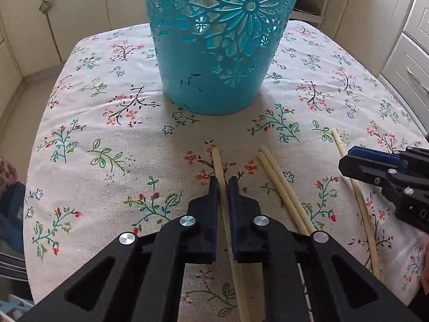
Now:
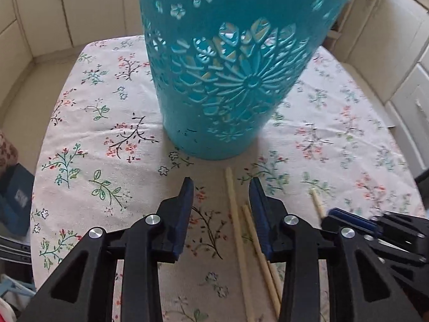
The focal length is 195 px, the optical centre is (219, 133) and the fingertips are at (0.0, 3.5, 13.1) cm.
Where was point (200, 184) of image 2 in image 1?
[209, 138]
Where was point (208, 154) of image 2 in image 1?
[214, 108]
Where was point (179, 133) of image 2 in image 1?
[181, 85]
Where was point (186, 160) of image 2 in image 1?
[191, 117]
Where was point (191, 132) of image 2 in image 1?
[194, 78]
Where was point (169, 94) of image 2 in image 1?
[171, 37]
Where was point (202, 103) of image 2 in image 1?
[204, 35]
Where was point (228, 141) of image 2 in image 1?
[233, 86]
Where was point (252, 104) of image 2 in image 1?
[252, 33]
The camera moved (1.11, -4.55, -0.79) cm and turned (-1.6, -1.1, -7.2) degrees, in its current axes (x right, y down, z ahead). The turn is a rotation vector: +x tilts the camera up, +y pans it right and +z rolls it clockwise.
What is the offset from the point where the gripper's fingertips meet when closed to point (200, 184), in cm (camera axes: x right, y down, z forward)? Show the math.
Same point in image 1: (209, 138)
Lens distortion: small
Corrected for the turn = (209, 138) rotated by (1.6, 1.1, 7.2) degrees = (213, 132)
Parallax in y = 132 - 184 = -52 px
Pixels from centre = 132 - 133 = -1 px
Depth = (focal length · move down - pixels from centre · move ahead) / parallax = (195 · (-4.55) - (-1) · (-0.79)) / (-52) = (-887.25 - 0.79) / (-52) = -888.04 / (-52) = 17.1 cm
Right of the camera = (x - centre x) · depth / focal length = (200 - 219) · 17.1 / 195 = -1.7 cm
Down from the camera = (y - centre y) · depth / focal length = (184 - 133) · 17.1 / 195 = 4.5 cm
From the fingertips = (right, down, depth) - fingertips = (-1.7, 4.5, 17.1) - (0.0, 3.5, 13.1) = (-1.7, 1.0, 4.0) cm
Would closing now pinch that exact spot? no
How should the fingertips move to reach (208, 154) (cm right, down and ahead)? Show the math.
Same point in image 1: (214, 108)
Lens distortion: small
Corrected for the turn = (214, 108) rotated by (1.6, 1.1, 7.2) degrees = (221, 102)
Parallax in y = 102 - 154 = -52 px
Pixels from centre = 102 - 133 = -31 px
Depth = (focal length · move down - pixels from centre · move ahead) / parallax = (195 · (-4.55) - (-31) · (-0.79)) / (-52) = (-887.25 - 24.49) / (-52) = -911.74 / (-52) = 17.5 cm
Right of the camera = (x - centre x) · depth / focal length = (208 - 219) · 17.5 / 195 = -1.0 cm
Down from the camera = (y - centre y) · depth / focal length = (154 - 133) · 17.5 / 195 = 1.9 cm
From the fingertips = (right, down, depth) - fingertips = (-1.0, 1.9, 17.5) - (0.0, 3.5, 13.1) = (-1.0, -1.6, 4.4) cm
Would closing now pinch that exact spot? no
